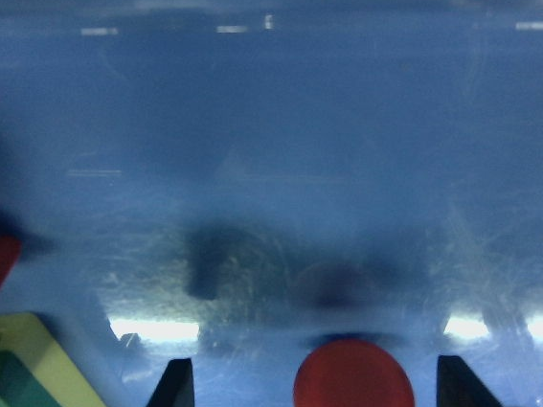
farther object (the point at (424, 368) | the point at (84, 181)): point at (424, 368)
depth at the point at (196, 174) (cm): 11
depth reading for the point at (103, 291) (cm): 14
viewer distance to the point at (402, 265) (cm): 14
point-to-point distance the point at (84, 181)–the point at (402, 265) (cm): 9
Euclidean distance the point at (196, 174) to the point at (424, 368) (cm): 12
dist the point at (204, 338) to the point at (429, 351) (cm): 8
